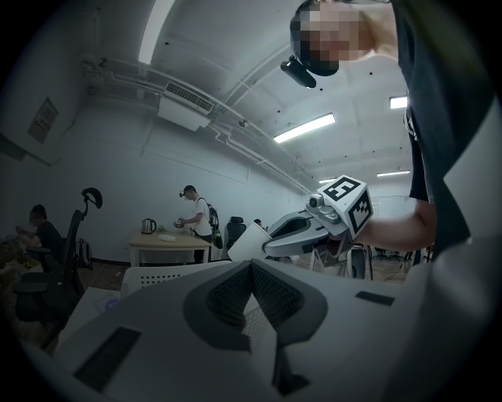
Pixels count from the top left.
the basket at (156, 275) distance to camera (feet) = 0.9
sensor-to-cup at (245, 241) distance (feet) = 0.6
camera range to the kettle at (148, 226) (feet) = 4.6
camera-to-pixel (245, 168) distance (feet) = 11.3
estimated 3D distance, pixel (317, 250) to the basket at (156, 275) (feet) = 1.4
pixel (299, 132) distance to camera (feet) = 6.6
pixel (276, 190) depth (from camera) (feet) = 14.6
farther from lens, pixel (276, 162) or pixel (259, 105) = pixel (276, 162)
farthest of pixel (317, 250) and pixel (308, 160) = pixel (308, 160)
